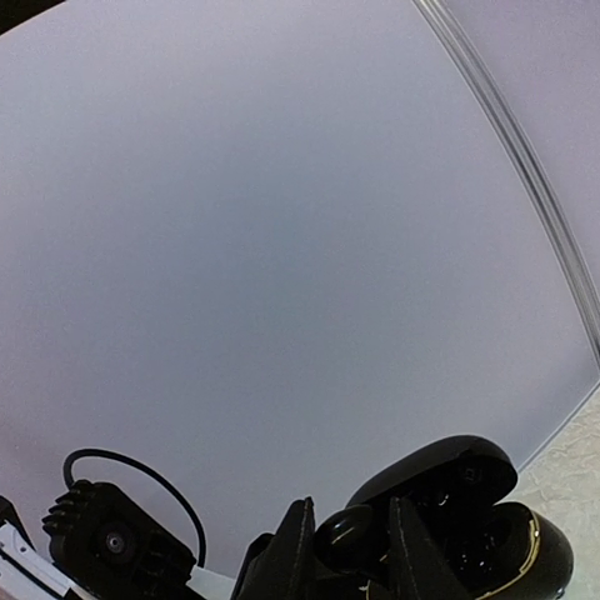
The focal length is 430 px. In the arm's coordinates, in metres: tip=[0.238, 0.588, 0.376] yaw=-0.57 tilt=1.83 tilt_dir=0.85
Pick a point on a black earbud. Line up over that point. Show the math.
Black earbud: pixel (341, 536)
Spot straight below the gripper: (350, 517)
Error right in the image ~ -0.001 m
Error up in the image ~ -0.008 m
Image right, in the arm's axes = (cos(yaw), sin(yaw)) = (cos(-0.57), sin(-0.57)) = (0.842, -0.540)
Image up, in the arm's axes = (-sin(yaw), cos(yaw)) = (0.540, 0.842)
Move = error right * image right + error up * image up = -0.001 * (0.842, -0.540) + (-0.008) * (0.540, 0.842) = (-0.005, -0.006) m
Target = tip + move = (0.238, 0.588) + (-0.005, -0.006) = (0.233, 0.582) m
Distance to move = sqrt((-0.005)**2 + (-0.006)**2) = 0.008 m
Lined up already (within 0.02 m)? 0.008 < 0.02, so yes
